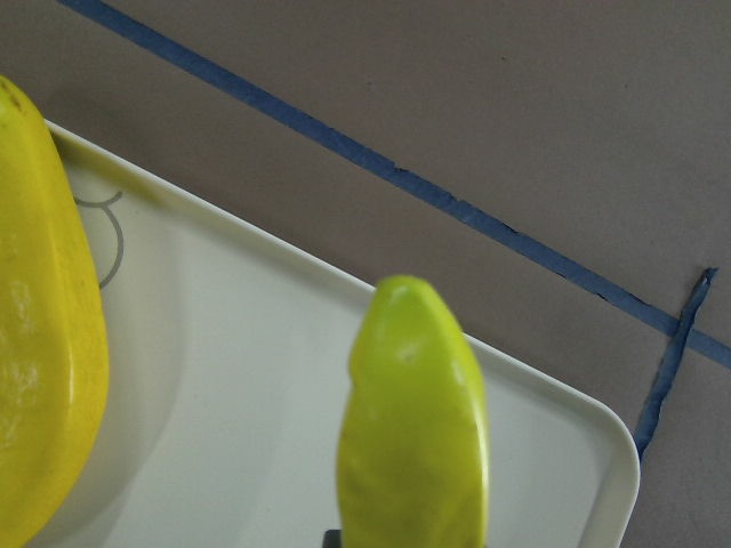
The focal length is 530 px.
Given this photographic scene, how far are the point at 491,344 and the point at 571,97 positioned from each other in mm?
134

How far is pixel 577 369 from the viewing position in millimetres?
257

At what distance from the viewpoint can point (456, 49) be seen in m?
0.27

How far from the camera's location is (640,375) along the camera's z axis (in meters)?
0.26

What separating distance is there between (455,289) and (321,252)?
0.214 ft

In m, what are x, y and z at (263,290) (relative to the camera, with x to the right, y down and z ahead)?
(-0.046, 0.006, 0.236)

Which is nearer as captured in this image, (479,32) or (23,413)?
(23,413)

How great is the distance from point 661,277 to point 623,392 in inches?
2.44

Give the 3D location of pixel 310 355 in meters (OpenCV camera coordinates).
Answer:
(-0.025, 0.035, 0.236)

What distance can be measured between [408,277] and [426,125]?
7.6 centimetres

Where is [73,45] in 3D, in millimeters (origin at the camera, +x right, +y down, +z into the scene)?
(-130, -103, 235)

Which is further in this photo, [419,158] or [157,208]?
[419,158]

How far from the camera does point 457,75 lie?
0.26m

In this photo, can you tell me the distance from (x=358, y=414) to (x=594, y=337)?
17.4 centimetres

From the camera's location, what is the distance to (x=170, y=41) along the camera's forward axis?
9.56 inches

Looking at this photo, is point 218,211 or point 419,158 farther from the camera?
point 419,158

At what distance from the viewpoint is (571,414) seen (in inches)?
9.85

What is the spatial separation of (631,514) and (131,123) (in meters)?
0.29

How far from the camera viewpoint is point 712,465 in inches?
10.36

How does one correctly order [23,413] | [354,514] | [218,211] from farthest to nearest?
[218,211] → [23,413] → [354,514]

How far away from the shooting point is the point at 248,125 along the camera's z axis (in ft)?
0.80

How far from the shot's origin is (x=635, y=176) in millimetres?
273

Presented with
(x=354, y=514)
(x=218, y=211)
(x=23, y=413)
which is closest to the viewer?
(x=354, y=514)
